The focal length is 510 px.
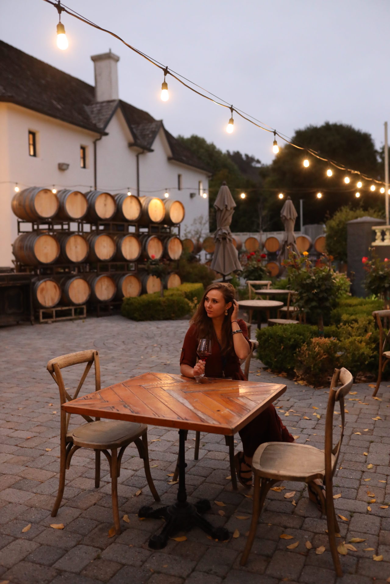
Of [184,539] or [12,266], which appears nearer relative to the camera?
[184,539]

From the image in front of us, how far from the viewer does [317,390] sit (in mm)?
6289

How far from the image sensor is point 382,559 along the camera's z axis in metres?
2.78

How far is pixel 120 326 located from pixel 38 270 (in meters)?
2.47

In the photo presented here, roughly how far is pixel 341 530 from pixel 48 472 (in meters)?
2.20

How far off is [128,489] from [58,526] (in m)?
0.65

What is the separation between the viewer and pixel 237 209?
4441cm

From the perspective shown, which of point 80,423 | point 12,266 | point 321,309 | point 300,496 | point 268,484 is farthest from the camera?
point 12,266

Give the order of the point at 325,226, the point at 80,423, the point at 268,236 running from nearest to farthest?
the point at 80,423, the point at 325,226, the point at 268,236

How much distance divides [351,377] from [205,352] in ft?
2.82

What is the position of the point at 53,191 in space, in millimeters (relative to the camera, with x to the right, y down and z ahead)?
(-3488, -2474, 12602)

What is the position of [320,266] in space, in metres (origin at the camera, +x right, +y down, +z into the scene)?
(2.08, -0.42, 8.46)

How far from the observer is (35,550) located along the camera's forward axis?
2.88 m

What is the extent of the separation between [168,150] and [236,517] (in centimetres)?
2641

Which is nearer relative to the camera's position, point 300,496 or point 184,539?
point 184,539

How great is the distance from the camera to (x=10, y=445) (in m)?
4.53

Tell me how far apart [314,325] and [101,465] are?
4.83m

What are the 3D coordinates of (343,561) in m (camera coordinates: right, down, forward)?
(0.81, 1.46, 2.77)

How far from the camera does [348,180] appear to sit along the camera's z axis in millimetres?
15344

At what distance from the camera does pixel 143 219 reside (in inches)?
600

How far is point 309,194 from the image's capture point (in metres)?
38.5

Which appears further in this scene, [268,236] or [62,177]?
[268,236]

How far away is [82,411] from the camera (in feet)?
9.35
